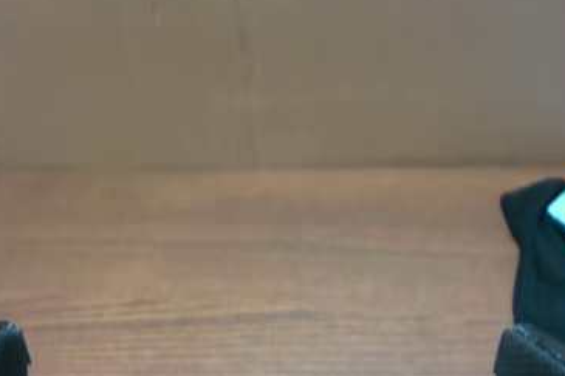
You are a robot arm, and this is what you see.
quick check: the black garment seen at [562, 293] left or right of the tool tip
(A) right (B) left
(A)
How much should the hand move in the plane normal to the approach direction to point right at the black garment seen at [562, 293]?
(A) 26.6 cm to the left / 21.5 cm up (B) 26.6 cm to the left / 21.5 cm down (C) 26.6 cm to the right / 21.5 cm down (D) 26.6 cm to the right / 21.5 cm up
(C)
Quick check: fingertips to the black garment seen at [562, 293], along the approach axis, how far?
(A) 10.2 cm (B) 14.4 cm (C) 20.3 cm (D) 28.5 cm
(D)
